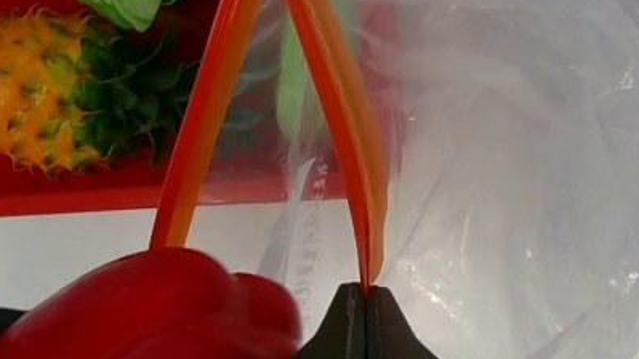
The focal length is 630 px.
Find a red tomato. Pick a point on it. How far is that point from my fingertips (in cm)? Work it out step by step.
Where the fingertips would meet: pixel (365, 298), depth ≈ 14.9 cm
Red tomato: pixel (159, 329), depth ≈ 13.4 cm
Forward = object depth − fingertip depth = 13.4 − 14.9 = -1.5 cm
Right of the fingertips ≈ -4.4 cm
Down from the fingertips ≈ 0.5 cm
Distance = √(forward² + right² + down²) = √((-1.5)² + (-4.4)² + 0.5²) = 4.7 cm
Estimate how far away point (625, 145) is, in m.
0.336
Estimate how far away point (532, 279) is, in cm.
36.7
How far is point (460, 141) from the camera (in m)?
0.364
